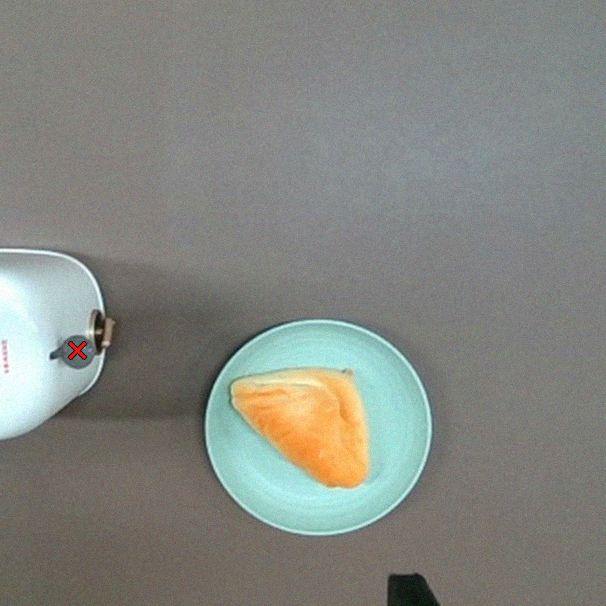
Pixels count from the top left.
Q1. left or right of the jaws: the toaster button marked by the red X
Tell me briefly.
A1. left

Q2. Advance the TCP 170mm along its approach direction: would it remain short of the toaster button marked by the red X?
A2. Yes

